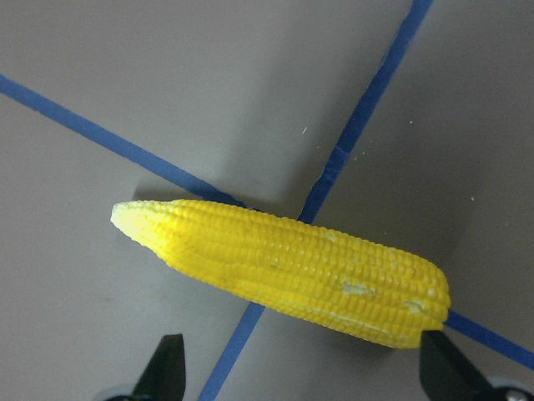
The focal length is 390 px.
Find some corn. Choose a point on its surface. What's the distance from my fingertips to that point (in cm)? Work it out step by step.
Where the fingertips would meet: at (299, 341), depth: about 16.0 cm
Corn: at (284, 266), depth: about 19.1 cm
Forward = object depth - fingertip depth = 19.1 - 16.0 = 3.1 cm
Right of the fingertips: about -0.5 cm
Down from the fingertips: about -2.6 cm
Total distance = sqrt(forward^2 + right^2 + down^2) = sqrt(3.1^2 + (-0.5)^2 + (-2.6)^2) = 4.1 cm
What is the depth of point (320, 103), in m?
0.22
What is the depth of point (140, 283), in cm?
24.3
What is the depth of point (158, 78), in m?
0.23
